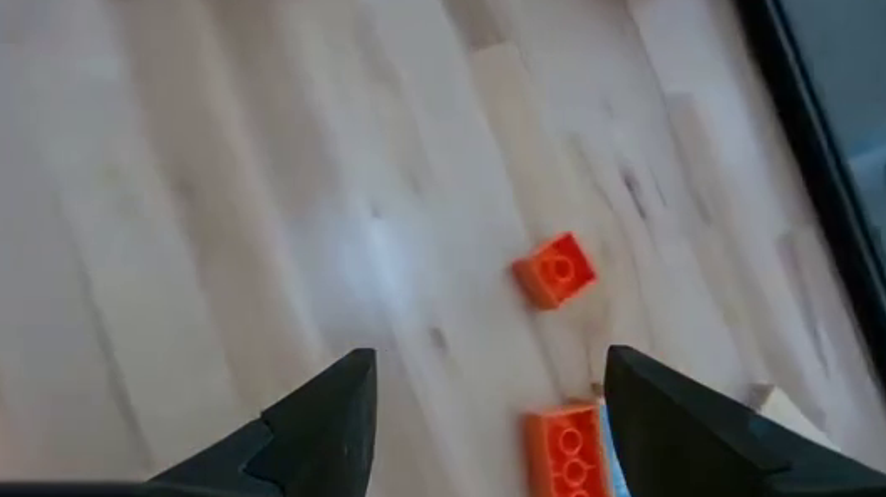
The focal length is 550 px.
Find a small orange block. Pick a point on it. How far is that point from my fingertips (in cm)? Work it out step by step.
Where the fingertips would meet: pixel (490, 375), depth ≈ 10.9 cm
Small orange block: pixel (553, 271), depth ≈ 29.0 cm
Forward = object depth - fingertip depth = 29.0 - 10.9 = 18.1 cm
Right of the fingertips ≈ 5.1 cm
Down from the fingertips ≈ -2.4 cm
Straight-line distance = sqrt(forward^2 + right^2 + down^2) = sqrt(18.1^2 + 5.1^2 + (-2.4)^2) = 19.0 cm
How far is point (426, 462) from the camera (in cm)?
27.7
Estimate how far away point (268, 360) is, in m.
0.260
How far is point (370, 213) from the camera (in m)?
0.285
